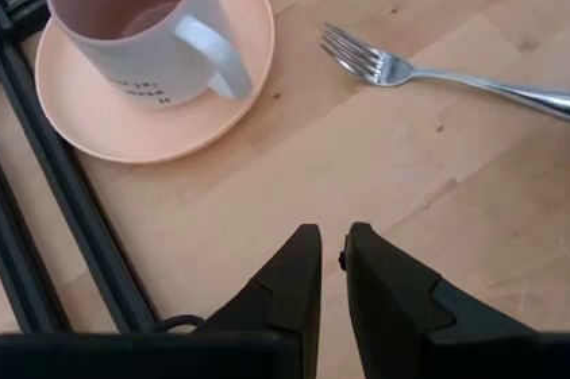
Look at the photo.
Relative to the end effector, the pink saucer at pixel column 92, row 119 falls on the left.
The approach depth from the fingertips to the pink saucer at pixel column 92, row 119 is about 0.223 m.
